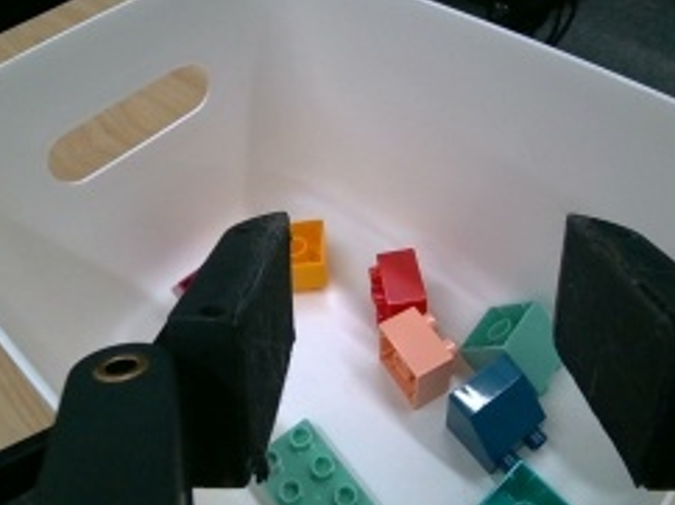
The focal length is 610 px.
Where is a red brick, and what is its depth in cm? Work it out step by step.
Pixel: (400, 285)
Edges: (373, 288), (422, 279)
Span in pixels = √((422 − 373)² + (288 − 279)²) = 50 px
Physical span ≈ 2.5 cm
Distance = focal length × physical span / span in pixels = 610 × 2.5 / 50 = 30.5 cm
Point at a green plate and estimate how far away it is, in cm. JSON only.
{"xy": [324, 500], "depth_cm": 24.5}
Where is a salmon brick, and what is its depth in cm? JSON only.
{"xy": [419, 358], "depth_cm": 26.1}
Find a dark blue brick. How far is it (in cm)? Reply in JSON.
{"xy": [497, 411], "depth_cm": 24.8}
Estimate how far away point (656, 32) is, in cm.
165.1
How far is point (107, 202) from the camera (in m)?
0.281
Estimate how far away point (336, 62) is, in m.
0.288
